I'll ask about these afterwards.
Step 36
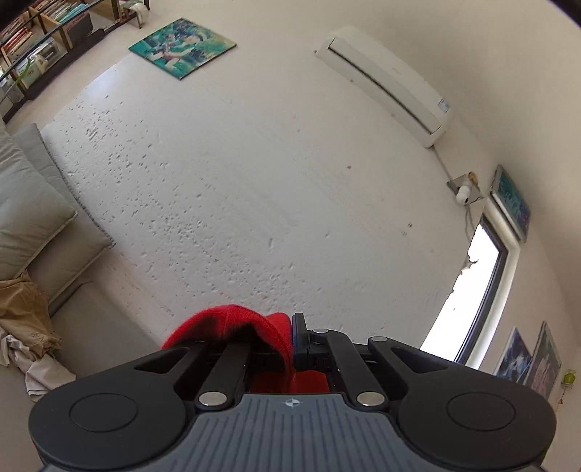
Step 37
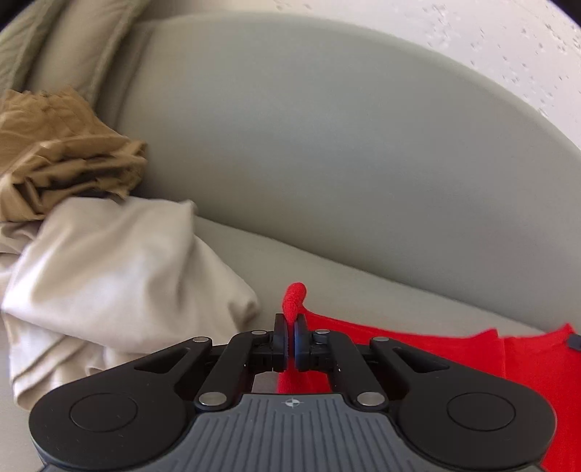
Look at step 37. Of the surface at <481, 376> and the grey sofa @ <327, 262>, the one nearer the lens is the surface at <481, 376>.
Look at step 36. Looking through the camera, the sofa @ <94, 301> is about 693mm away.
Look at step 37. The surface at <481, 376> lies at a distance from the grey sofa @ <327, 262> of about 204mm.
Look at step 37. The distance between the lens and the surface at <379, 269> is 278mm.
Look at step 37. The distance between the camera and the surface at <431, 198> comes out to 252mm.
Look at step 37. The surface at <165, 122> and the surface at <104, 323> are 268mm apart.
